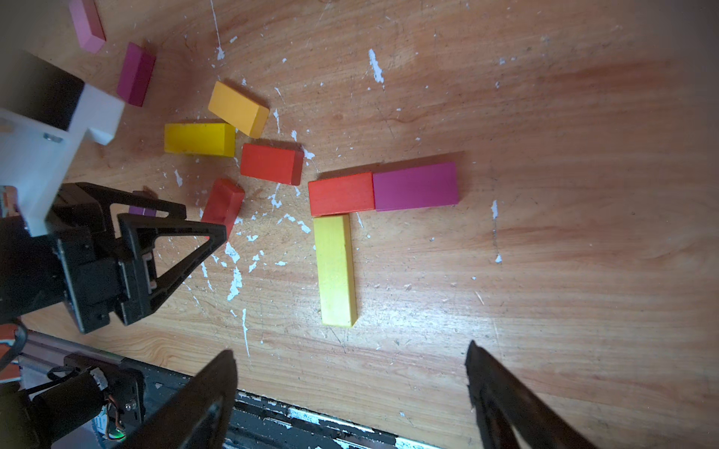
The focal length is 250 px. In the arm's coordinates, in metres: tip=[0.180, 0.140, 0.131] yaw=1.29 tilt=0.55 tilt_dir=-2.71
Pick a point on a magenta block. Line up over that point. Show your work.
Magenta block: at (423, 186)
Where the gripper would land: (408, 277)
Error right in the picture ≈ 0.012 m
Error up in the picture ≈ 0.069 m
Picture right, in the arm's axes = (cos(yaw), sin(yaw)) = (cos(1.29), sin(1.29)) = (0.277, 0.961)
Picture up, in the arm's axes = (-sin(yaw), cos(yaw)) = (-0.961, 0.277)
Move = error right × picture right + error up × picture up = 0.012 × (0.277, 0.961) + 0.069 × (-0.961, 0.277) = (-0.063, 0.031) m
New position = tip + move = (0.180, 0.140) + (-0.063, 0.031) = (0.117, 0.171) m
Distance to move = √((-0.063)² + 0.031²) = 0.070 m
Lined up already (within 0.02 m)? 0.070 ≥ 0.02, so no
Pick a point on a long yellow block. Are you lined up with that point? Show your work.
Long yellow block: at (208, 139)
Where the gripper would land: (408, 277)
Error right in the picture ≈ -0.199 m
Error up in the picture ≈ 0.116 m
Picture right, in the arm's axes = (cos(yaw), sin(yaw)) = (cos(1.29), sin(1.29)) = (0.277, 0.961)
Picture up, in the arm's axes = (-sin(yaw), cos(yaw)) = (-0.961, 0.277)
Move = error right × picture right + error up × picture up = -0.199 × (0.277, 0.961) + 0.116 × (-0.961, 0.277) = (-0.167, -0.159) m
New position = tip + move = (0.180, 0.140) + (-0.167, -0.159) = (0.013, -0.019) m
Distance to move = √((-0.167)² + (-0.159)²) = 0.231 m
Lined up (within 0.02 m)? 0.231 ≥ 0.02, so no
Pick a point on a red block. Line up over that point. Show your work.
Red block: at (270, 164)
Where the gripper would land: (408, 277)
Error right in the picture ≈ -0.124 m
Error up in the picture ≈ 0.090 m
Picture right, in the arm's axes = (cos(yaw), sin(yaw)) = (cos(1.29), sin(1.29)) = (0.277, 0.961)
Picture up, in the arm's axes = (-sin(yaw), cos(yaw)) = (-0.961, 0.277)
Move = error right × picture right + error up × picture up = -0.124 × (0.277, 0.961) + 0.090 × (-0.961, 0.277) = (-0.121, -0.094) m
New position = tip + move = (0.180, 0.140) + (-0.121, -0.094) = (0.059, 0.046) m
Distance to move = √((-0.121)² + (-0.094)²) = 0.153 m
Lined up already (within 0.02 m)? 0.153 ≥ 0.02, so no
